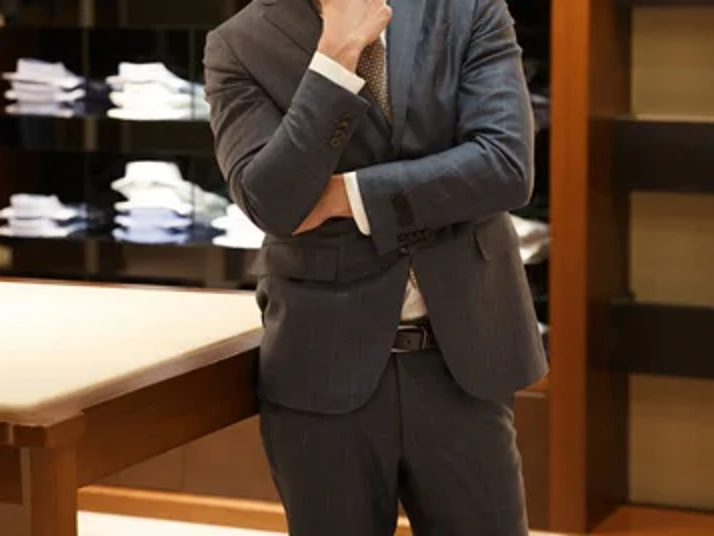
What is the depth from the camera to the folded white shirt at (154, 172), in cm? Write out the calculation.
Edge pixels: (116, 180), (182, 182)
Physical size across the line of sight ≈ 21.5 cm
Apparent size = √((182 − 116)² + (182 − 180)²) = 66 px
Focal length ≈ 1770 px
Depth = focal length × physical size ÷ apparent size = 1770 × 21.5 ÷ 66 = 576.6 cm
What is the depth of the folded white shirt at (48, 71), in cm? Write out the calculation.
Edge pixels: (2, 74), (84, 84)
Physical size across the line of sight ≈ 26.6 cm
Apparent size = √((84 − 2)² + (84 − 74)²) = 83 px
Depth = focal length × physical size ÷ apparent size = 1770 × 26.6 ÷ 83 = 567.3 cm
